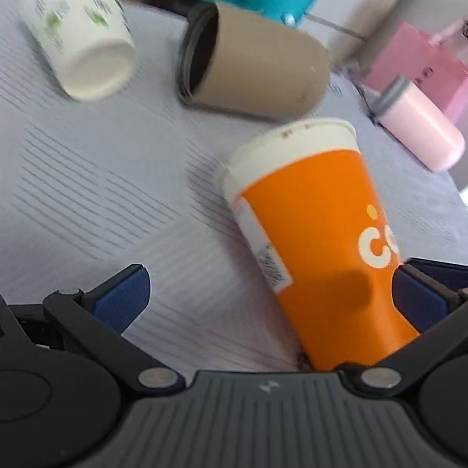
**Please check if the beige Miniso tumbler's width goes beyond 5 centimetres. (Y/N)**
Y.

**how long the beige Miniso tumbler in real life
No need to be exact.**
Maybe 11 centimetres.

**Please report the distance between the lens and the pink bag. No need to be exact.**
About 97 centimetres from the camera.

**What's the depth of the orange paper cup in this frame? No need to be exact.**
Somewhere near 17 centimetres.

